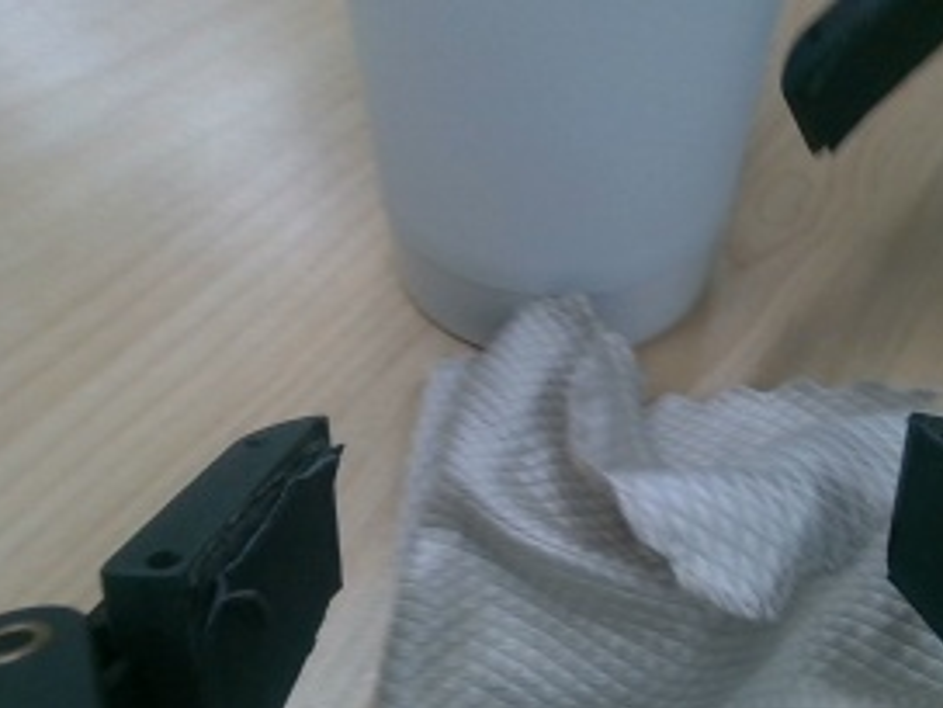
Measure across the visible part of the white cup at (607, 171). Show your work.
Actual span ≈ 7.5 cm
Edges: (379, 171), (736, 171)
Span in pixels = 736 − 379 = 357 px
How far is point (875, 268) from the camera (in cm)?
19.8
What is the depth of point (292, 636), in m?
0.082
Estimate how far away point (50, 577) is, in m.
0.146
